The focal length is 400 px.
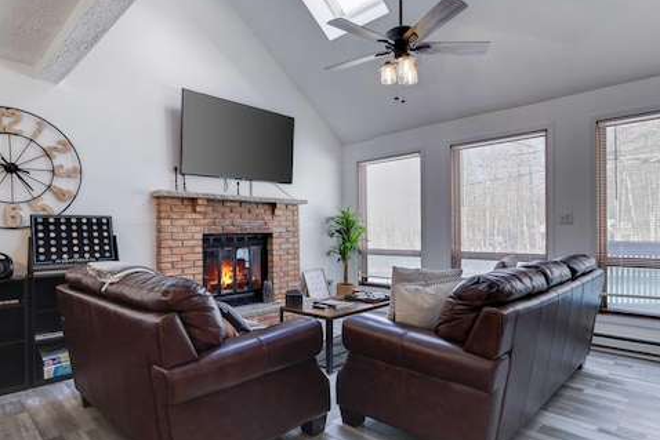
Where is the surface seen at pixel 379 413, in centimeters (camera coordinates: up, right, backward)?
(-105, 27, -212)

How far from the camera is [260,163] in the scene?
16.3 ft

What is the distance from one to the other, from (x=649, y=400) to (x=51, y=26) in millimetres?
4914

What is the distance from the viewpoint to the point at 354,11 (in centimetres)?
445

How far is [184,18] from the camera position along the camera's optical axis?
454cm

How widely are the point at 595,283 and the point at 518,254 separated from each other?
1.53 m

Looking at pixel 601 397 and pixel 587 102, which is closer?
pixel 601 397

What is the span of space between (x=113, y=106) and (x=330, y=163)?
3.03 m

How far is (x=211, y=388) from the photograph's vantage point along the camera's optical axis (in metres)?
1.66

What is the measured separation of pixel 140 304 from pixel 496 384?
1.60 meters

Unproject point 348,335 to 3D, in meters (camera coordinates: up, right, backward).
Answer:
(-0.65, 0.10, -2.20)

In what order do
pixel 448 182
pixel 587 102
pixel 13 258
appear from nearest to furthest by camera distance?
1. pixel 13 258
2. pixel 587 102
3. pixel 448 182

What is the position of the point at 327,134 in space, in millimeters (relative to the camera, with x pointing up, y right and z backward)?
(1280, -30, -6086)

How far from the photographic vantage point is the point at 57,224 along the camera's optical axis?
3.40 m

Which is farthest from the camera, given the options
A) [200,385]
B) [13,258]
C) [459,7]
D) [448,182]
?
[448,182]

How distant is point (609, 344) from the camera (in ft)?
12.5

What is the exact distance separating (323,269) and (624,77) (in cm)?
406

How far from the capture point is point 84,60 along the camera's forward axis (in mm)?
3804

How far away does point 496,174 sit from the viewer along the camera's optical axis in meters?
4.76

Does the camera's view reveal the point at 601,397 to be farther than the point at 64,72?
No

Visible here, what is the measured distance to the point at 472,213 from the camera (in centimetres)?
493

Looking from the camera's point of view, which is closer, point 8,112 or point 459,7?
point 459,7

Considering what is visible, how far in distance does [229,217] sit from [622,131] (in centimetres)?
415
